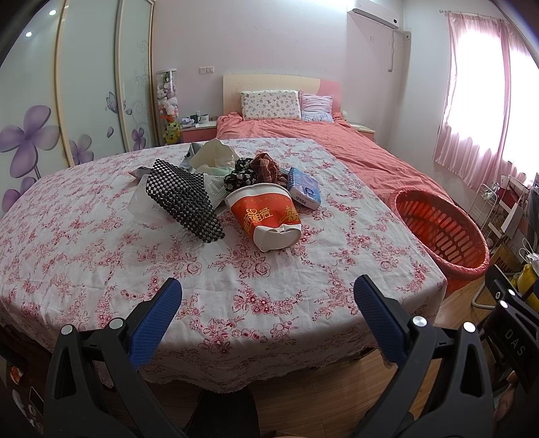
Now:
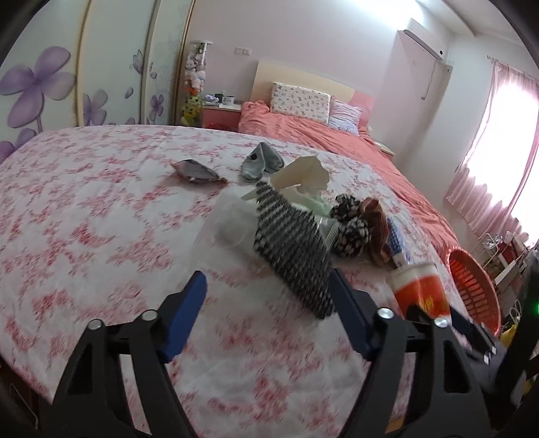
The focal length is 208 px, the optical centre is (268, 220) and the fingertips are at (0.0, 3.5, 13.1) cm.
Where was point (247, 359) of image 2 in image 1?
[149, 266]
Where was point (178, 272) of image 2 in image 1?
[125, 228]
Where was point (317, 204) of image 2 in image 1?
[223, 171]
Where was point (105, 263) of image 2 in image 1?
[87, 233]
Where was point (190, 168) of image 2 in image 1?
[142, 173]
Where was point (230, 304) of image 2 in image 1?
[149, 238]
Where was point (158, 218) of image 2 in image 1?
[120, 205]
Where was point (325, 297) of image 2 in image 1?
[211, 227]
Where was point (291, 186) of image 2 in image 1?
[203, 165]
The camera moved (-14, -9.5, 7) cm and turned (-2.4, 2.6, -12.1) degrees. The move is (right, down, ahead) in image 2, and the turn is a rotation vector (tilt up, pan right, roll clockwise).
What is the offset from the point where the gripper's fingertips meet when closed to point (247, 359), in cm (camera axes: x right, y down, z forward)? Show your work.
Same point in image 1: (149, 266)
Lens distortion: too large to triangulate
Depth ~ 13.6 cm
Right of the camera ~ -1.7 cm
Down from the camera ~ 10.9 cm
From the fingertips = (right, down, depth) - fingertips = (-1.7, 10.9, 13.6) - (0.0, 3.5, 13.1) = (-1.7, 7.4, 0.5) cm
Between the fingers? no
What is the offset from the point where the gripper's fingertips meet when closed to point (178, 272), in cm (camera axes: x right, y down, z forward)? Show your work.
Same point in image 1: (125, 228)
Lens distortion: too large to triangulate
Depth ~ 18.0 cm
Right of the camera ~ -8.5 cm
Down from the camera ~ 5.0 cm
From the fingertips = (right, down, depth) - fingertips = (-8.5, 5.0, 18.0) - (0.0, 3.5, 13.1) = (-8.5, 1.5, 4.9) cm
Between the fingers? no
